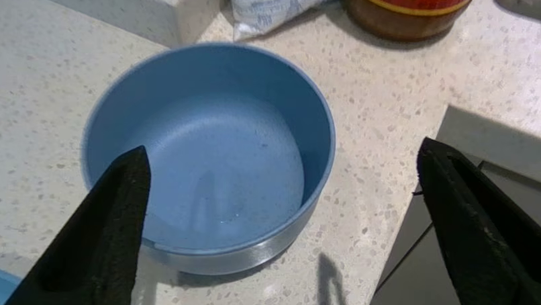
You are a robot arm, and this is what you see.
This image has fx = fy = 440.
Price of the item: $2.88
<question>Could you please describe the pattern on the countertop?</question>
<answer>The countertop is pale with a speckled pattern of small flecks.</answer>
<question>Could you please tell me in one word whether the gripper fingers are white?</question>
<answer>Black</answer>
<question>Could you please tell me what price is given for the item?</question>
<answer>$2.88</answer>
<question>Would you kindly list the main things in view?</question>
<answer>Bowl, countertop, plastic packet, brown container, gripper fingers</answer>
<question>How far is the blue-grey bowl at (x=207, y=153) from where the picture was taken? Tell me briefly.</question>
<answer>Maybe 10 inches.</answer>
